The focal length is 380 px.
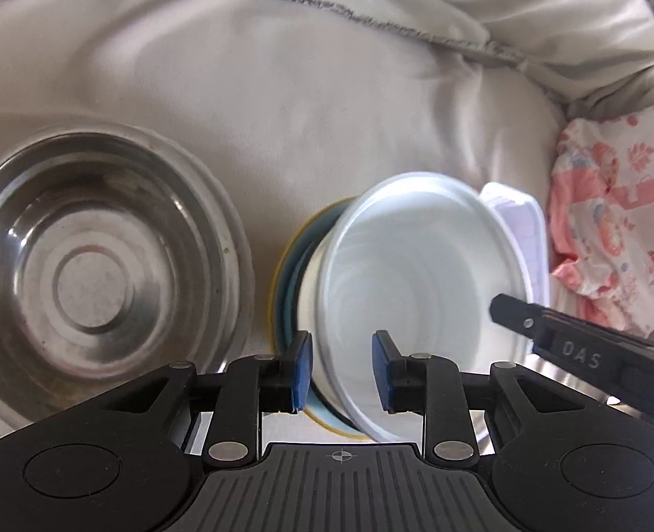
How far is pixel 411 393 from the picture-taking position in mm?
100

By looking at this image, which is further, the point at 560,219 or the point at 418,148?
the point at 560,219

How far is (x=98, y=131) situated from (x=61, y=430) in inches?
7.30

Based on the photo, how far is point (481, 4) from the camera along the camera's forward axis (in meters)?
0.418

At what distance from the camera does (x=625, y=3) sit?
359 mm

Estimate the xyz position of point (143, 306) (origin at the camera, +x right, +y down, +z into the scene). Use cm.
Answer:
(-11.7, 2.7, 22.5)

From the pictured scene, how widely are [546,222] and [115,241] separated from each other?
0.502 m

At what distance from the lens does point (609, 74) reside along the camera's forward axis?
0.497m

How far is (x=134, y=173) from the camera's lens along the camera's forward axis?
0.688 ft

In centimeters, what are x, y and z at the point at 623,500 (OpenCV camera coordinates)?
(4.7, 3.9, 3.9)

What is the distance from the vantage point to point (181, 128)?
0.842ft

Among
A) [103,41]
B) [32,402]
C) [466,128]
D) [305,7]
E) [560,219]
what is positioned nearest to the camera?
[32,402]

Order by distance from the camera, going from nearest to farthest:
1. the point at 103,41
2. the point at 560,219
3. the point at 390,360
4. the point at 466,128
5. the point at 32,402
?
1. the point at 390,360
2. the point at 32,402
3. the point at 103,41
4. the point at 466,128
5. the point at 560,219

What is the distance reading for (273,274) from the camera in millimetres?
275

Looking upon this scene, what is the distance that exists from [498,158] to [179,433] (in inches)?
17.96

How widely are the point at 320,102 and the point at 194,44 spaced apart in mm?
124

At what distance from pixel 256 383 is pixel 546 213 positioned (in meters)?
0.508

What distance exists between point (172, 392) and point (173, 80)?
0.261 meters

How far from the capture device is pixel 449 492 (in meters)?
0.051

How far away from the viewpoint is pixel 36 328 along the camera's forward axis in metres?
0.190

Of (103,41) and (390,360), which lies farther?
(103,41)

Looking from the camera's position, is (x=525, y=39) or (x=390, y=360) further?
(x=525, y=39)

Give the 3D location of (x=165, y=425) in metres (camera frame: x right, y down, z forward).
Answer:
(-0.033, 0.032, 0.068)
